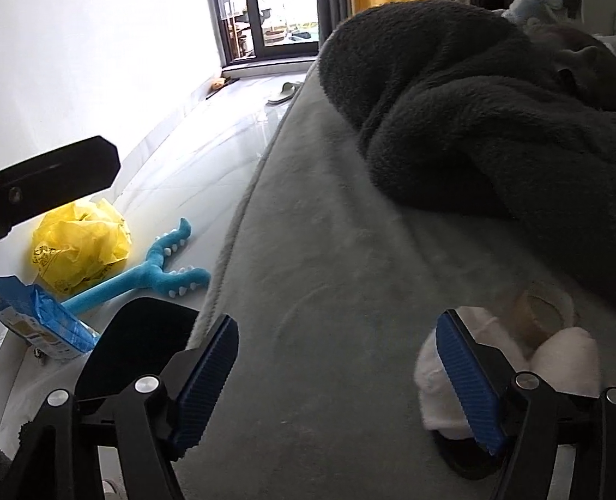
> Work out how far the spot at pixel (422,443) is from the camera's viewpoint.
0.151 m
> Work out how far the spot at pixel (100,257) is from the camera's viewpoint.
0.856 m
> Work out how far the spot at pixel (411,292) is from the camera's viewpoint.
0.225 m
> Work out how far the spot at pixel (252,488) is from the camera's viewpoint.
0.145 m
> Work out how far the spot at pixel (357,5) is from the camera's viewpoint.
1.401 m
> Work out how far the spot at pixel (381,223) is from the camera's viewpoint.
0.274 m
